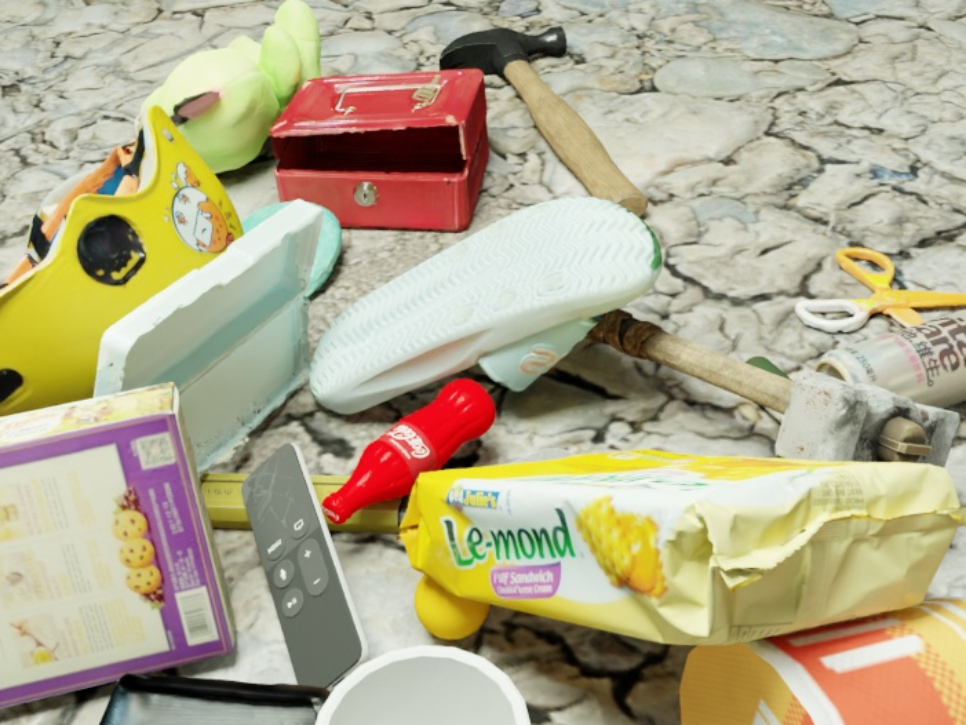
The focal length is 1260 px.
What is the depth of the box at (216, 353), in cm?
73.9
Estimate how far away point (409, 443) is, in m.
0.71
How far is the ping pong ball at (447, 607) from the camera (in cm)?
66.5
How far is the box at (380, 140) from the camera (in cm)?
100.4
